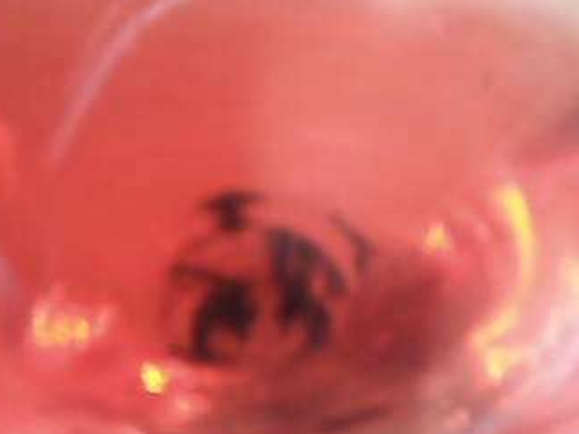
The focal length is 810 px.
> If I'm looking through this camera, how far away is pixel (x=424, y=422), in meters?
0.183 m.
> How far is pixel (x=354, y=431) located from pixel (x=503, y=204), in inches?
3.8 in.
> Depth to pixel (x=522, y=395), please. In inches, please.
7.6 in.
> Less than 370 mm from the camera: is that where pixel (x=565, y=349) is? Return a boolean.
True
